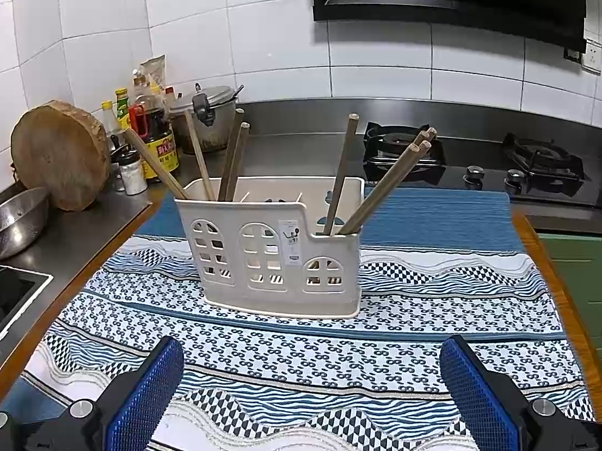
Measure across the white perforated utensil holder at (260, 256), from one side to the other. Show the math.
True span: about 15.6 cm
Edges: (268, 177), (268, 314)
Span in pixels = 314 - 177 = 137 px
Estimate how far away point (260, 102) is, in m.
1.06
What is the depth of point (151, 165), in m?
0.30
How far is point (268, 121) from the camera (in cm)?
109.1
